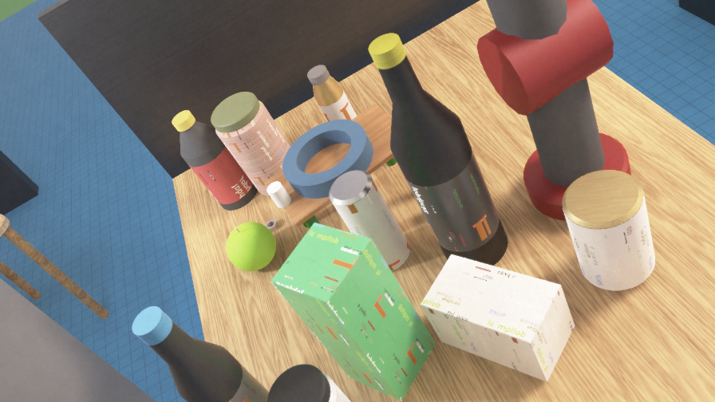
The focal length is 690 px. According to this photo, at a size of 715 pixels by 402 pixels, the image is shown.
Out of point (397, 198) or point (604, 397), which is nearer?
point (604, 397)

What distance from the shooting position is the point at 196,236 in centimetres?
104.3

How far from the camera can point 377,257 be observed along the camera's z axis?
0.636m

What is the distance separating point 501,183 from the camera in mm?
865

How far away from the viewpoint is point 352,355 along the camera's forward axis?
0.680 metres

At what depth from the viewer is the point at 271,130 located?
3.187 ft

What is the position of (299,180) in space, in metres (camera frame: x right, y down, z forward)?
(-0.071, -0.025, 0.838)

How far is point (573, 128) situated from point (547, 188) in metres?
0.095

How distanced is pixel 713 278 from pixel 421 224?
33.8 centimetres

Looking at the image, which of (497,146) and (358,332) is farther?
(497,146)

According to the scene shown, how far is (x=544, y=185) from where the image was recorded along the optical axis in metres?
0.787

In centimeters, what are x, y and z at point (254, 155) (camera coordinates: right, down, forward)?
(-14.5, -6.5, 96.9)

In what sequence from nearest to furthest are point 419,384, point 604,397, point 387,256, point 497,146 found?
point 604,397, point 419,384, point 387,256, point 497,146

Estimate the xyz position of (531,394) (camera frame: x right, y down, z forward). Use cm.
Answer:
(16.9, 18.7, 66.3)

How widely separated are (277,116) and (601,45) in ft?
2.242

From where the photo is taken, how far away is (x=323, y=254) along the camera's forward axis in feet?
2.078

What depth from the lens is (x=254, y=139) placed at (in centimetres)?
95.4

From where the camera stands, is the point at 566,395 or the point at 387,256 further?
the point at 387,256

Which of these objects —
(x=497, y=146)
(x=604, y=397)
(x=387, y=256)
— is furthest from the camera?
(x=497, y=146)

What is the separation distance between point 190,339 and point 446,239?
0.294 meters

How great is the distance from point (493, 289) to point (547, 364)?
0.086 metres

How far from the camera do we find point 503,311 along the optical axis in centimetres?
65.0

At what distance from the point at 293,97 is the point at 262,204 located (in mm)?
260
